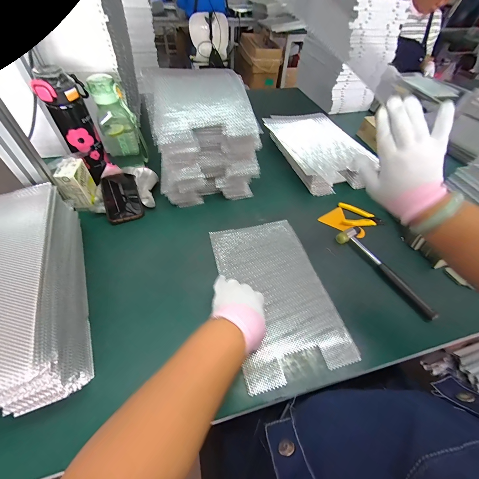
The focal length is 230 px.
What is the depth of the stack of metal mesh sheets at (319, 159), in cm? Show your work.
Edge pixels: (271, 115), (361, 189)
Actual size: about 36.7 cm
Size in pixels = sqrt((361 - 271)^2 + (189 - 115)^2) = 117 px
Depth = focal length * actual size / size in pixels = 230 * 36.7 / 117 = 72.1 cm
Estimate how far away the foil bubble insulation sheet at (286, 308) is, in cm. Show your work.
Edge pixels: (245, 227), (284, 386)
Actual size: about 33.0 cm
Size in pixels = sqrt((284 - 245)^2 + (386 - 227)^2) = 164 px
Depth = focal length * actual size / size in pixels = 230 * 33.0 / 164 = 46.3 cm
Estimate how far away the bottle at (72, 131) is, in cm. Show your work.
Edge pixels: (33, 68), (101, 176)
Actual size: about 29.9 cm
Size in pixels = sqrt((101 - 33)^2 + (176 - 68)^2) = 128 px
Depth = focal length * actual size / size in pixels = 230 * 29.9 / 128 = 53.7 cm
